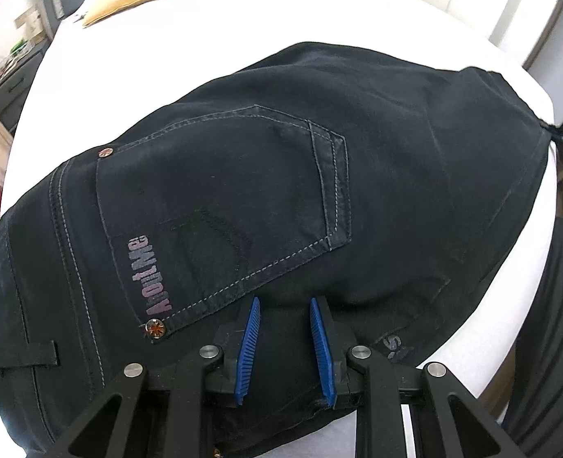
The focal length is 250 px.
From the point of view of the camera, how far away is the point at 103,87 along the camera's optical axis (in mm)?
254

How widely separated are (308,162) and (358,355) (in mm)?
113

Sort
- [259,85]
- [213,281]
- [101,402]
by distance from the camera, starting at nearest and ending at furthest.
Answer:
[101,402] → [213,281] → [259,85]

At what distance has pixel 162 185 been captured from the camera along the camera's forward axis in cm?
13.2

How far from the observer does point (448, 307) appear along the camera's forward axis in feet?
0.422

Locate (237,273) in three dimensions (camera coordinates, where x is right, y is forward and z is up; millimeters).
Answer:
(-22, 125, -22)

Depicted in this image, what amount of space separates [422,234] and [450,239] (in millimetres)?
25

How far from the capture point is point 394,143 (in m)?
0.159

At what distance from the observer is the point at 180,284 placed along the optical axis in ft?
0.391

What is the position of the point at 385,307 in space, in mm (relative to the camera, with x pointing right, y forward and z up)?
(59, 129, -44)

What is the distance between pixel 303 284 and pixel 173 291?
67mm

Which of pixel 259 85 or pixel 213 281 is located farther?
pixel 259 85

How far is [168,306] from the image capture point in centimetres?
11.4

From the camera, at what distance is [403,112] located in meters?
0.173

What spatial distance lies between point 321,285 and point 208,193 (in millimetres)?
79

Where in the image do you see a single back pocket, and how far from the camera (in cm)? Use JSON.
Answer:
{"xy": [226, 205], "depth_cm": 13.5}

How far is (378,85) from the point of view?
0.619 feet

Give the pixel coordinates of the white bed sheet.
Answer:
[226,45]

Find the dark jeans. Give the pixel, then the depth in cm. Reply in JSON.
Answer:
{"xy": [274, 205], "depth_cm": 13.9}
